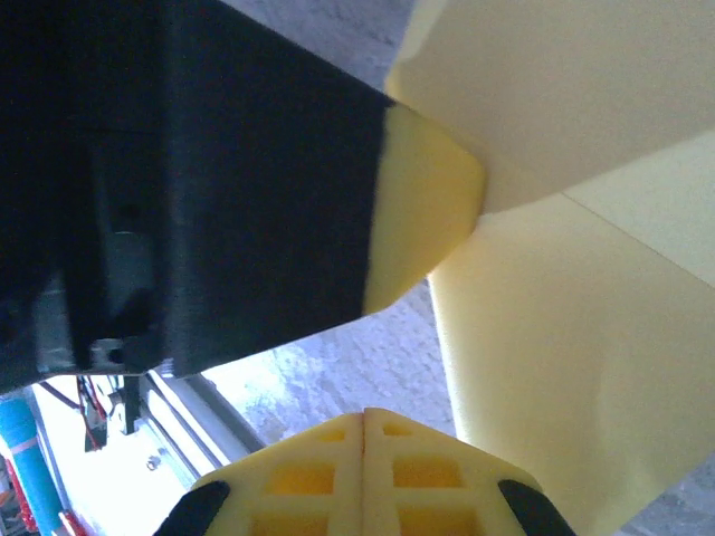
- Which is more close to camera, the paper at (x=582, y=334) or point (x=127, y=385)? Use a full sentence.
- Of the paper at (x=582, y=334) and point (x=127, y=385), the shallower in depth is the paper at (x=582, y=334).
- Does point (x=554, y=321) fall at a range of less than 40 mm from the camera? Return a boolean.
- False
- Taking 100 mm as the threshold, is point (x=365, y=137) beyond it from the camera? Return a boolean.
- False
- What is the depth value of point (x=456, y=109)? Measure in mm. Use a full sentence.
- In camera coordinates, point (x=456, y=109) has a depth of 98 mm.
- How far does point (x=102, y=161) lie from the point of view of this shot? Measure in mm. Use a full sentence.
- From the viewpoint of this photo, point (x=102, y=161) is 62 mm away.
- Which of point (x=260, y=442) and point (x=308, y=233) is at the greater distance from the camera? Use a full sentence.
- Of point (x=260, y=442) and point (x=308, y=233), the more distant from the viewpoint is point (x=260, y=442).
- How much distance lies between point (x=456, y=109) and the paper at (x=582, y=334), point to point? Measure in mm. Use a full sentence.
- The vector from point (x=456, y=109) to the paper at (x=582, y=334) has a length of 56 mm.
